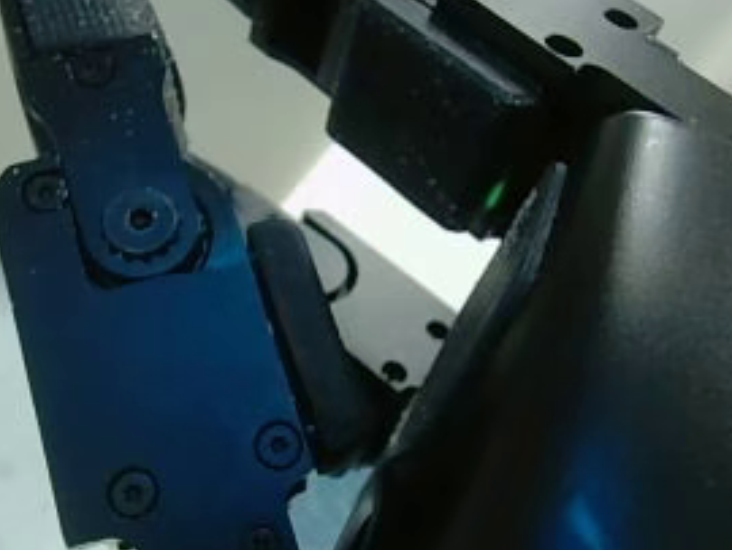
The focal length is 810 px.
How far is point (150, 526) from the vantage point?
0.07 meters

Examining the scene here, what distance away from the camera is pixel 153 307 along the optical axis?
0.248 feet

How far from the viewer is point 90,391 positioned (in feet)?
0.24

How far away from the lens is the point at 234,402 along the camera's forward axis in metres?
0.07

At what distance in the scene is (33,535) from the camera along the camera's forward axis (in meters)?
0.20

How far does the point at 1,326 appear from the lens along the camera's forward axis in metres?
0.24

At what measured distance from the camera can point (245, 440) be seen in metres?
0.07

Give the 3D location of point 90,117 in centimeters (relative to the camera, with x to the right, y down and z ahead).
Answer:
(-2.6, -1.5, 7.8)

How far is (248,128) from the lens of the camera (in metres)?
0.24

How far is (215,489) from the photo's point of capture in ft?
0.24
